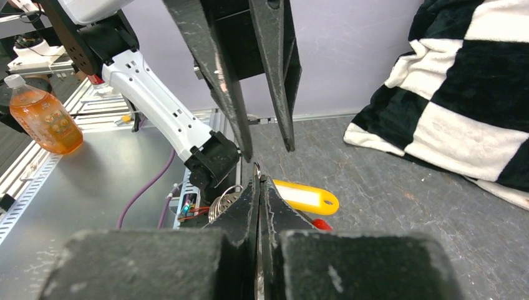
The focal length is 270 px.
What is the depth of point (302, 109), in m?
0.79
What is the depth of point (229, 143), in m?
0.47
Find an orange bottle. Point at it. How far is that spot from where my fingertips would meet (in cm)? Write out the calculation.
Where the fingertips would meet: at (260, 181), depth ≈ 15.0 cm
Orange bottle: at (43, 119), depth ≈ 61.0 cm
Ahead = object depth - fingertip depth = 61.0 - 15.0 = 46.0 cm
Right of the fingertips ≈ -50.0 cm
Down from the fingertips ≈ -8.9 cm
Straight-line distance = sqrt(ahead^2 + right^2 + down^2) = sqrt(46.0^2 + (-50.0)^2 + (-8.9)^2) = 68.5 cm
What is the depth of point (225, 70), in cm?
15.0
